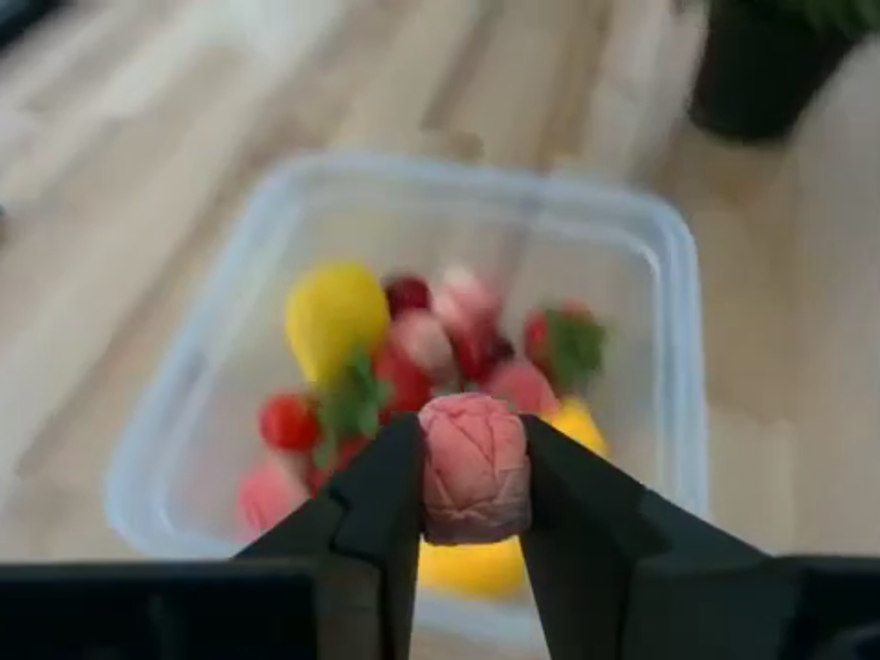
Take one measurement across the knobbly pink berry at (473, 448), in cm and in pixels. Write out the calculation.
Physical span ≈ 2.5 cm
Endpoints: (471, 392), (478, 543)
Apparent span = √((478 − 471)² + (543 − 392)²) = 151 px
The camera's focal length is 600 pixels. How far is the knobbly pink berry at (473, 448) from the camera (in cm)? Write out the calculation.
Depth = focal length × physical span / apparent span = 600 × 2.5 / 151 = 9.9 cm
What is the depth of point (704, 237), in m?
0.35
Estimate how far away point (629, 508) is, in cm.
6.9
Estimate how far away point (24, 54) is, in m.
0.46
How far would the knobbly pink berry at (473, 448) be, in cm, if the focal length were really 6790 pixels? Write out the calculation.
Depth = focal length × physical span / apparent span = 6790 × 2.5 / 151 = 112.4 cm
